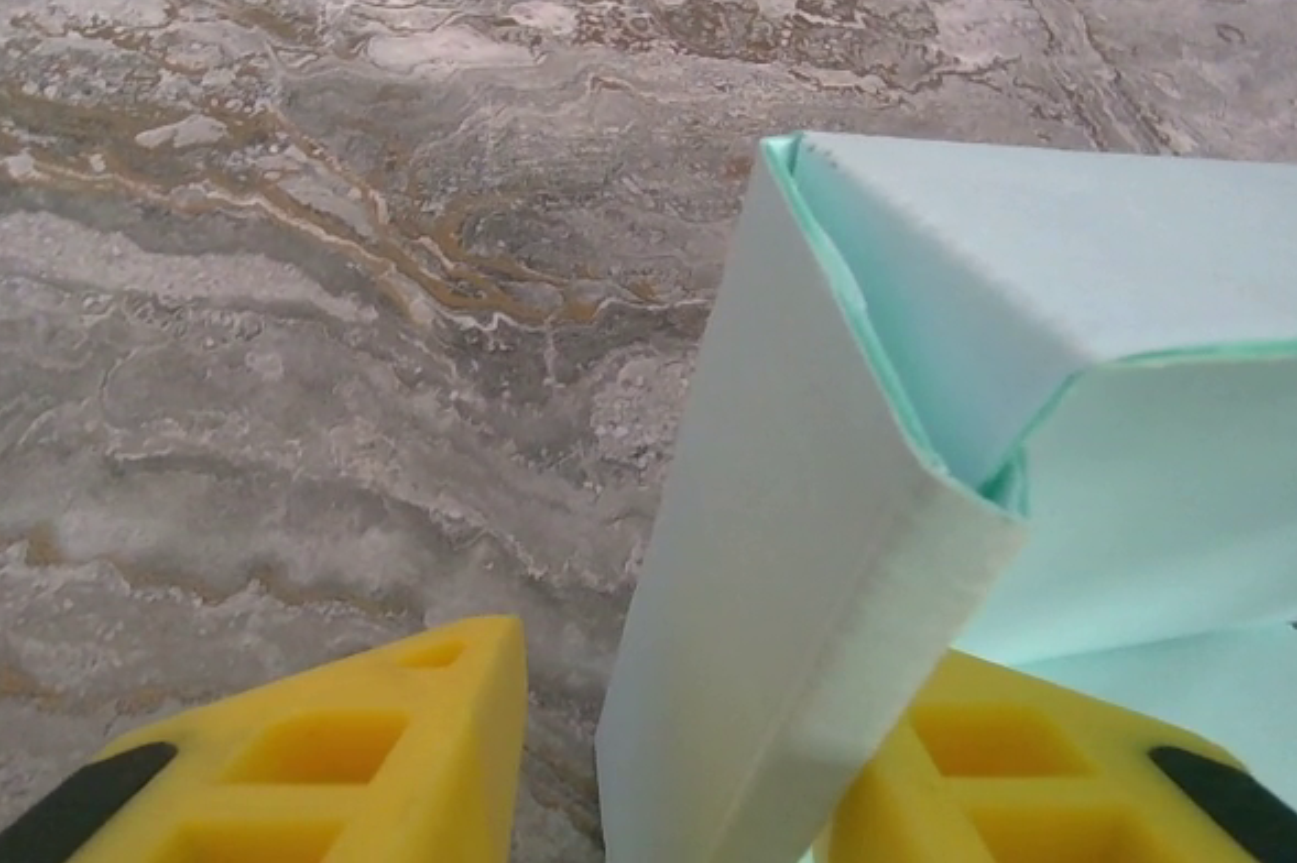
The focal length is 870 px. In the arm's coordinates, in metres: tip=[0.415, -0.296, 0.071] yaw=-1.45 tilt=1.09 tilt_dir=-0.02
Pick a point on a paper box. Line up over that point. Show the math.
Paper box: pixel (1075, 315)
Where the gripper would land: (657, 663)
Offset right in the image ≈ 0.009 m
Offset up in the image ≈ 0.004 m
Image right, in the arm's axes = (cos(yaw), sin(yaw)) = (cos(-1.45), sin(-1.45)) = (0.121, -0.993)
Image up, in the arm's axes = (-sin(yaw), cos(yaw)) = (0.993, 0.121)
Move = offset right × image right + offset up × image up = 0.009 × (0.121, -0.993) + 0.004 × (0.993, 0.121) = (0.005, -0.008) m
Target = tip + move = (0.415, -0.296) + (0.005, -0.008) = (0.420, -0.304) m
Length of the move = √(0.005² + (-0.008)²) = 0.009 m
Lined up before the move (within 0.02 m)? 0.009 < 0.02, so yes
